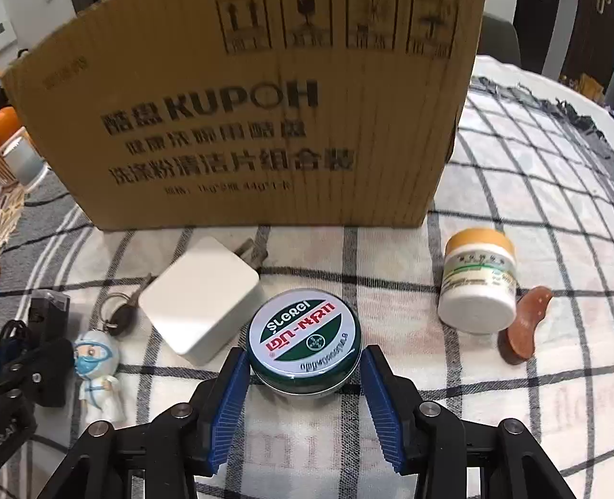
spatial distance point (329,275) to the orange lid at pixel (480,240) - 8.0 centimetres
the white label at pixel (479,274) z distance from camera - 11.1 centimetres
Distance (the white charger at pixel (199,298), the large cardboard box at pixel (252,117)) - 8.3 centimetres
